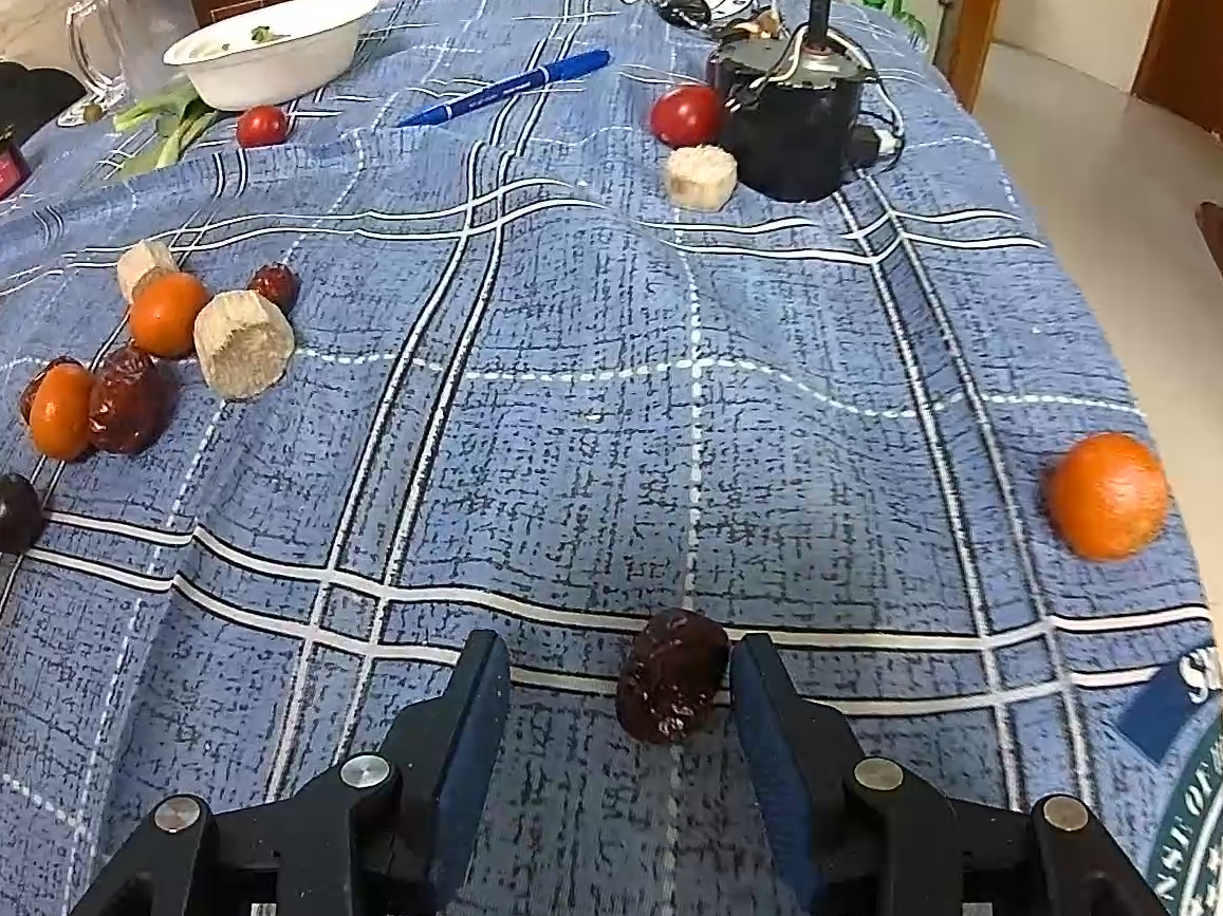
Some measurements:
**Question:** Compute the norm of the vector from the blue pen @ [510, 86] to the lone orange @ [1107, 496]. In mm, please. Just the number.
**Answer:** 330

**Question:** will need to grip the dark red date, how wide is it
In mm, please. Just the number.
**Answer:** 20

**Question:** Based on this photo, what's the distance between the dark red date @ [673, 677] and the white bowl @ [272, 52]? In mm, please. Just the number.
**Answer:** 395

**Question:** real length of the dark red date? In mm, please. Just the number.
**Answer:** 28

